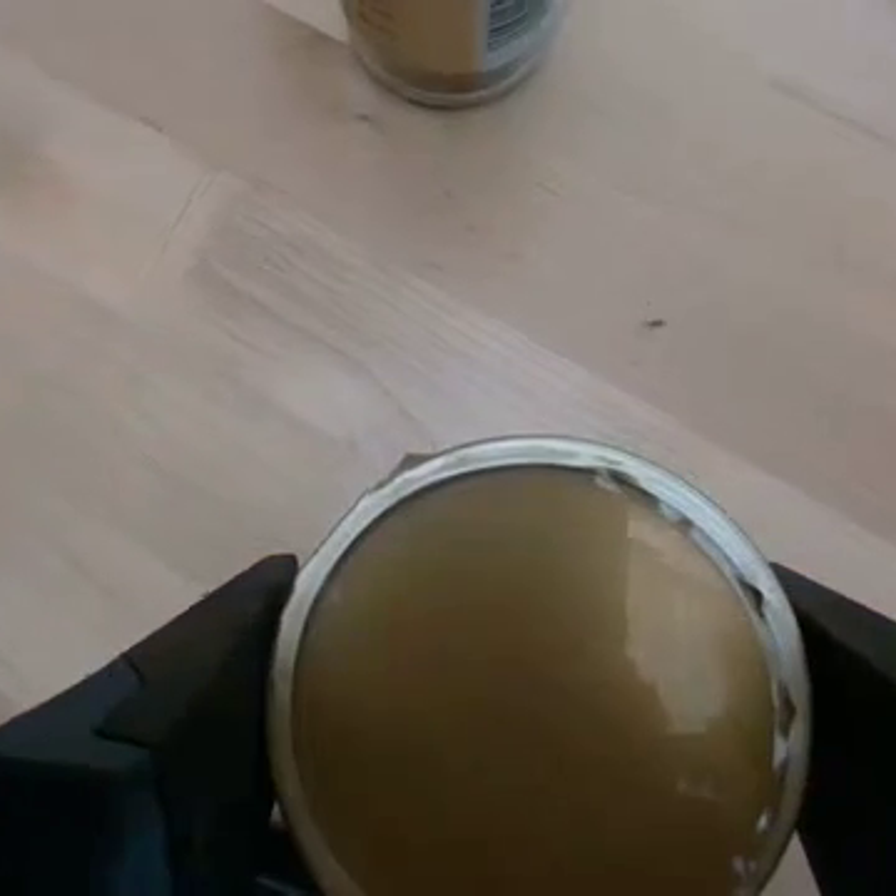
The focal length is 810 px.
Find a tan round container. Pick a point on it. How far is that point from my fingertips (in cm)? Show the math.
Where the fingertips would meet: at (532, 588), depth ≈ 10.9 cm
Tan round container: at (538, 680), depth ≈ 8.1 cm
Ahead = object depth - fingertip depth = 8.1 - 10.9 = -2.8 cm
Right of the fingertips ≈ -0.2 cm
Down from the fingertips ≈ 0.5 cm
Distance = sqrt(ahead^2 + right^2 + down^2) = sqrt((-2.8)^2 + (-0.2)^2 + 0.5^2) = 2.9 cm
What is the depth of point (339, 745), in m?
0.082
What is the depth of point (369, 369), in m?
0.207
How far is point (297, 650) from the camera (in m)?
0.084
